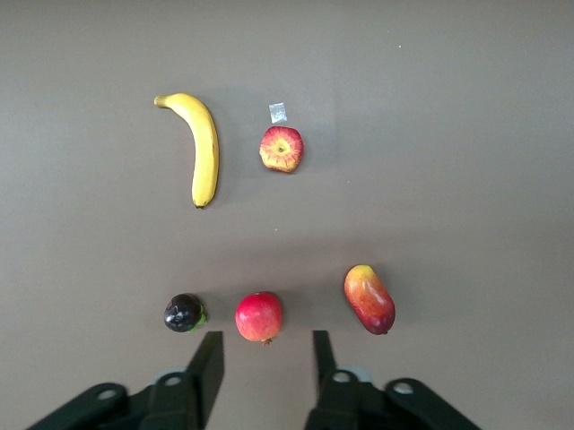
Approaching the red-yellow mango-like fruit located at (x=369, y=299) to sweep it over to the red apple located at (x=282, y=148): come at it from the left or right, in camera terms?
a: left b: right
b

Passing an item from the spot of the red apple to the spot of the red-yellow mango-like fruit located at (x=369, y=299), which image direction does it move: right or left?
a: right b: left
a

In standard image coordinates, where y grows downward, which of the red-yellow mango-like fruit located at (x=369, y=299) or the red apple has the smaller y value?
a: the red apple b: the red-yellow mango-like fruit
a

